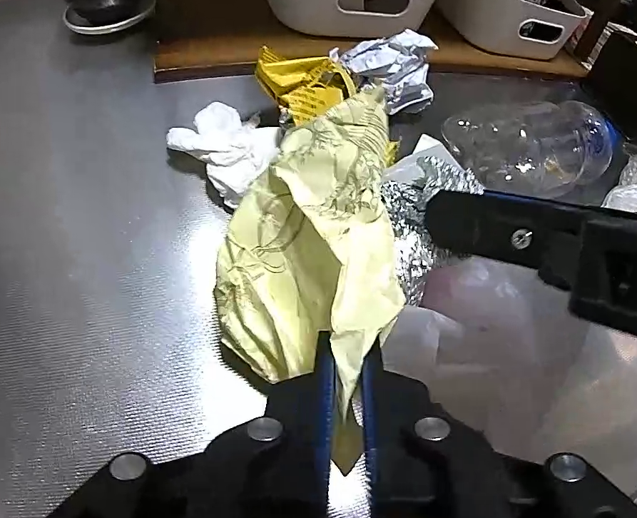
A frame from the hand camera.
Q1. Judging by depth only, is pixel (181, 222) nearer to the viewer than the pale yellow bag seen at (309, 230)? (yes/no)
A1. no

Q2. Which one is more in the foreground, pixel (122, 490) or pixel (109, 450)?
A2. pixel (122, 490)

Q3. How far back from the lens is pixel (72, 103) (centimeters)? Just the number.
A3. 23.6

Q4. Depth to pixel (223, 456), please. Answer in centimeters. Just the number.
A4. 7.1

